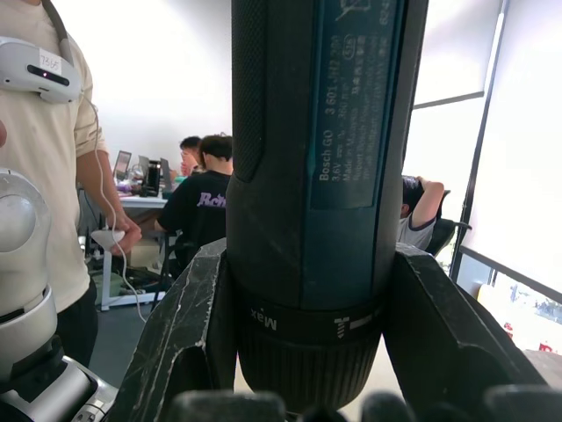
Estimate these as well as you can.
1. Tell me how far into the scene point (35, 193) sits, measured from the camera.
25.9 centimetres
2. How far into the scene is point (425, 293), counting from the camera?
6.5 centimetres
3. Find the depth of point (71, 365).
28.2 centimetres
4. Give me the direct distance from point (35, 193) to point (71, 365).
14.4 centimetres
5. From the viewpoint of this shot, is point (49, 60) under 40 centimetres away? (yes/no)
no
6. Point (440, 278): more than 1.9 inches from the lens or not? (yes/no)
yes
